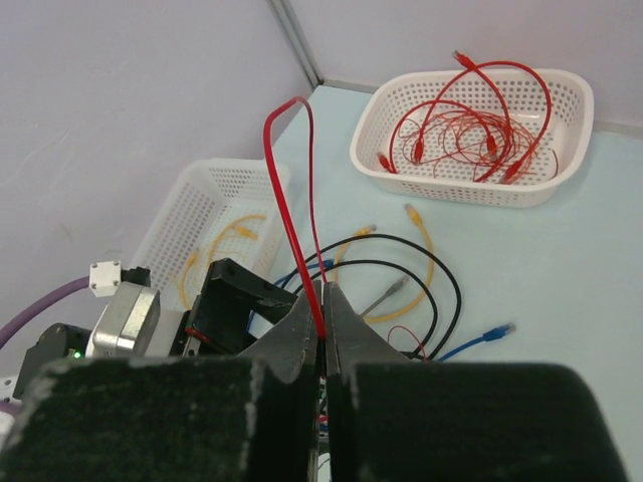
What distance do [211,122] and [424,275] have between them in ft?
1.757

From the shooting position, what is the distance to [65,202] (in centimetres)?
65.6

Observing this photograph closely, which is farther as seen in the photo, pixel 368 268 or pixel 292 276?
pixel 292 276

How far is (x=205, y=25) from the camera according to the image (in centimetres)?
73.0

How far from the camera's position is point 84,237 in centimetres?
70.2

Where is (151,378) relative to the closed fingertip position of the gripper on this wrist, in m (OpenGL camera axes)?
(-0.014, 0.005, 0.116)

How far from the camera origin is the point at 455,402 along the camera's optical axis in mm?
32

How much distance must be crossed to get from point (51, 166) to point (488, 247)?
70.1cm

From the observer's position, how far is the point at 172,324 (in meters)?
0.266

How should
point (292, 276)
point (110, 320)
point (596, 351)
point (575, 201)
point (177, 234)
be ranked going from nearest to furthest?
point (110, 320), point (596, 351), point (575, 201), point (292, 276), point (177, 234)

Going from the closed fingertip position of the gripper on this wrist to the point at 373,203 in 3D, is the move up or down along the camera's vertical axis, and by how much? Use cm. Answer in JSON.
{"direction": "up", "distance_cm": 9.0}

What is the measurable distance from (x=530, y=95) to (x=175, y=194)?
0.674 metres

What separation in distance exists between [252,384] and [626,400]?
57.6 cm

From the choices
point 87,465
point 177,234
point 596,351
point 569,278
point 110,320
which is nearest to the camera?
point 87,465

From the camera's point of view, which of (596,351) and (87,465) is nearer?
(87,465)

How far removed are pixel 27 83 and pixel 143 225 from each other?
301 millimetres

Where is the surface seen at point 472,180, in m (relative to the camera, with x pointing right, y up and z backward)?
(0.247, 0.107, -0.660)

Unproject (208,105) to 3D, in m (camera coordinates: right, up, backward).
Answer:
(-0.239, 0.280, -0.796)

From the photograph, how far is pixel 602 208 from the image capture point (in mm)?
568

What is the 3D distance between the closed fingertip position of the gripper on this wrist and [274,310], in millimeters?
172

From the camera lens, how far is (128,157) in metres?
0.710

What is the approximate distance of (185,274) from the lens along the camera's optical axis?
0.781 m

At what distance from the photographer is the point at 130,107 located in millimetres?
682

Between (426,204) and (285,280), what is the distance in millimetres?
278

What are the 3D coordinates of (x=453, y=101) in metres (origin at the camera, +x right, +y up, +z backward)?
(0.234, 0.260, -0.717)

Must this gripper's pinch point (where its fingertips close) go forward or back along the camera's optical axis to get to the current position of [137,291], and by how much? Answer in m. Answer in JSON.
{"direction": "forward", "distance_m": 0.085}

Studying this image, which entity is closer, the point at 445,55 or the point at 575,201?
the point at 575,201
